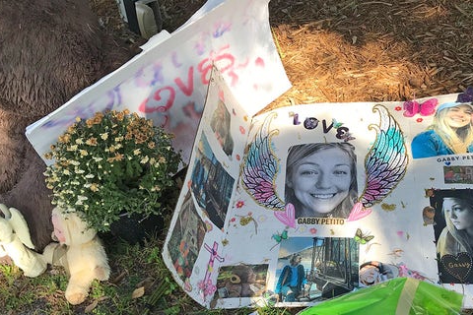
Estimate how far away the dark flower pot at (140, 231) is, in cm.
148.1
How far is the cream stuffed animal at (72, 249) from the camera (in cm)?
143.0
